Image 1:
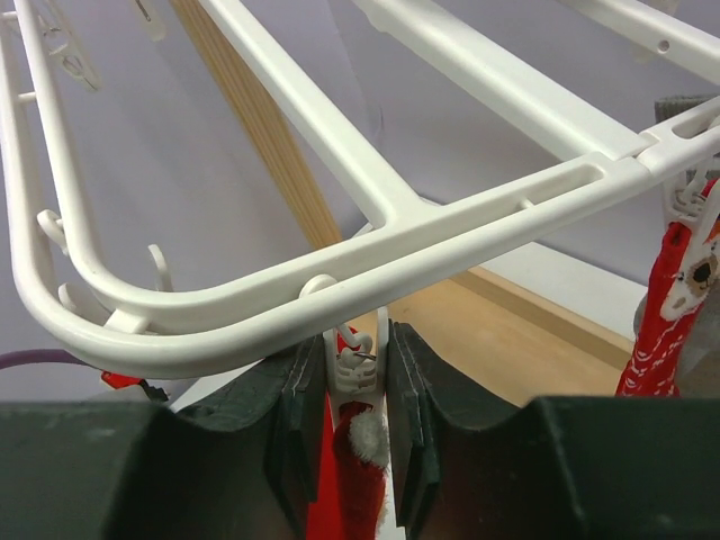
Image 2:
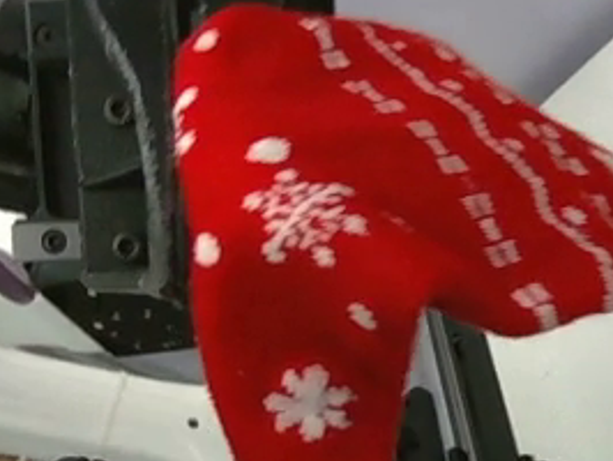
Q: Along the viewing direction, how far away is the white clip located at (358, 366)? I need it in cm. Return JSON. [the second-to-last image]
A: {"answer_cm": 11.6}
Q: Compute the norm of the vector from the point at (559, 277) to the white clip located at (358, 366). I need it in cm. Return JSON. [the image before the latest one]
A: {"answer_cm": 59.6}
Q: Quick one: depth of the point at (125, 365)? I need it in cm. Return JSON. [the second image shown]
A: {"answer_cm": 52.6}
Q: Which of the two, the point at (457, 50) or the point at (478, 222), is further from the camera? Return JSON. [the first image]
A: {"answer": "point at (457, 50)"}
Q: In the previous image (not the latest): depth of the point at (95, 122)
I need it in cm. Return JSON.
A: {"answer_cm": 51.3}
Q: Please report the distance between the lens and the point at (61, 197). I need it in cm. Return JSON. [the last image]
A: {"answer_cm": 22.0}
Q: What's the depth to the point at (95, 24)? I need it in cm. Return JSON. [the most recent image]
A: {"answer_cm": 19.6}
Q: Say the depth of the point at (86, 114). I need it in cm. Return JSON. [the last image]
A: {"answer_cm": 19.7}
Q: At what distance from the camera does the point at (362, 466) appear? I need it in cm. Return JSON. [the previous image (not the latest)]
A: {"answer_cm": 11.5}
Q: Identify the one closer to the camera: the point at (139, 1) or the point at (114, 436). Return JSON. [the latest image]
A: {"answer": "point at (139, 1)"}
